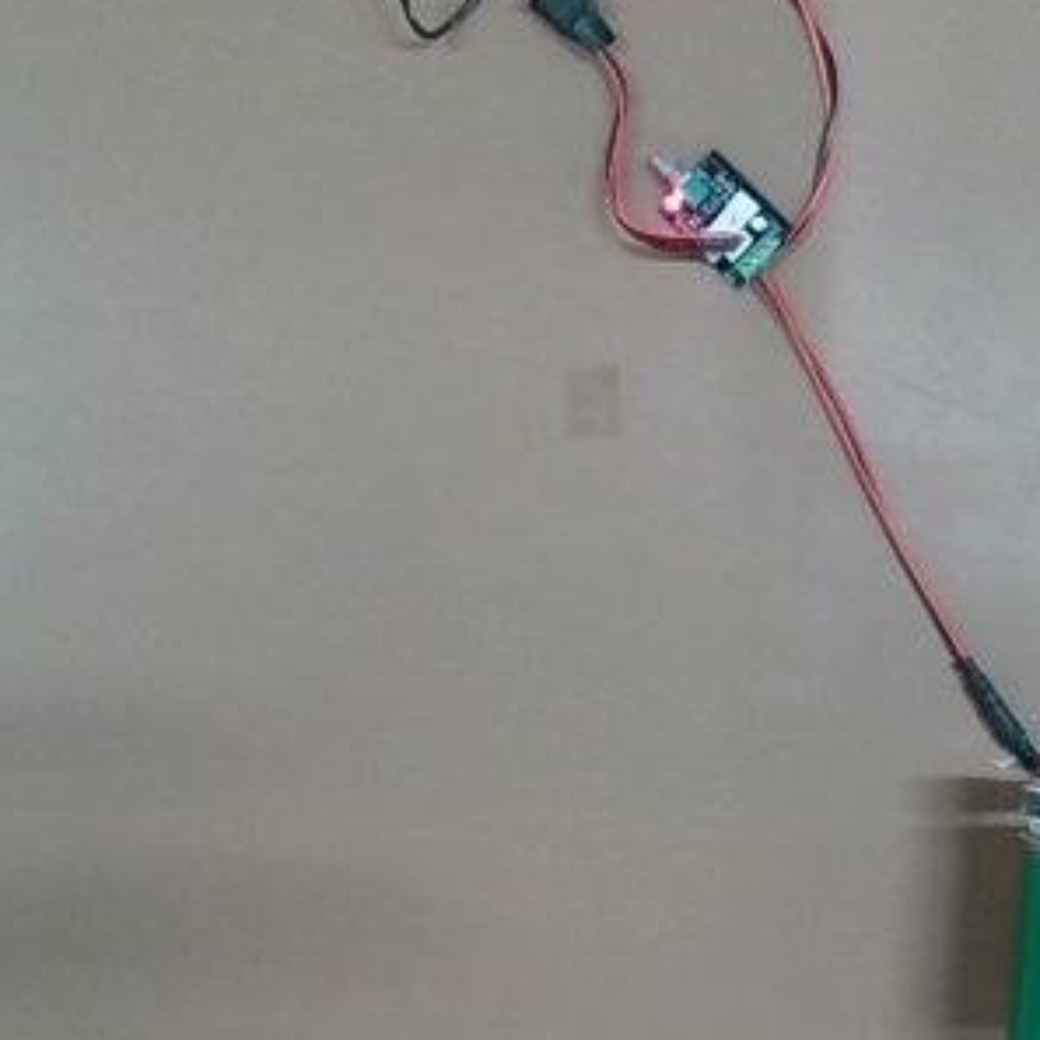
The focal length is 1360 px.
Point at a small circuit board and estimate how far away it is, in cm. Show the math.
Position in the image: (709, 201)
Edge pixels: (661, 155), (768, 262)
Size in the image = √((768 - 661)² + (262 - 155)²) = 151 px
Real size ≈ 6.4 cm
Distance = focal length × real size / size in the image = 1360 × 6.4 / 151 = 57.6 cm
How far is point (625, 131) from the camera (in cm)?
57.5
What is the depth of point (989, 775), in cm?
61.8
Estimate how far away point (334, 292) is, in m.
0.580
